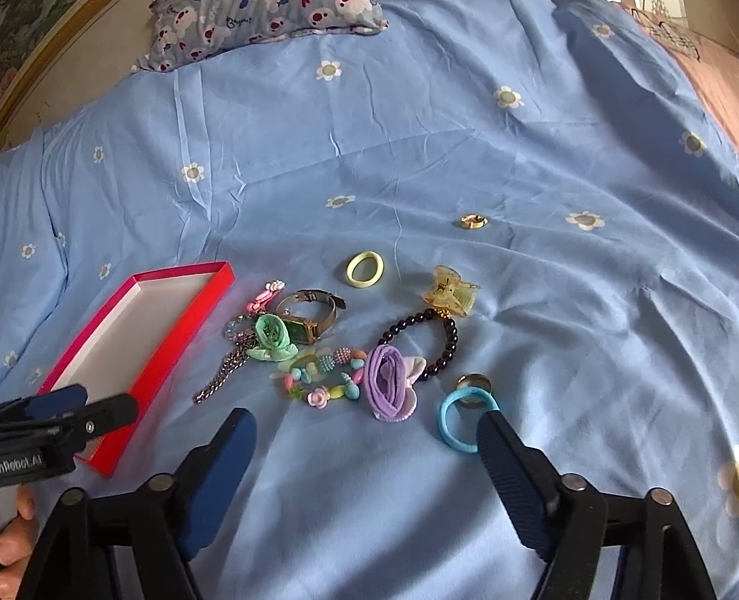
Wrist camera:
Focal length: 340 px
Which of pixel (273, 327) and pixel (274, 303) is the camera farther from?

pixel (274, 303)

Which of pixel (252, 546) and pixel (296, 480) is the camera farther from?

pixel (296, 480)

Which of pixel (216, 51) and pixel (548, 237) is the camera farther from?

pixel (216, 51)

How far is pixel (211, 585) from where the picture was taken, in centimeters?

11.4 centimeters

Measure how far pixel (274, 303) and pixel (216, 51) are from each other. Give it in centimeters.

62.8 centimeters

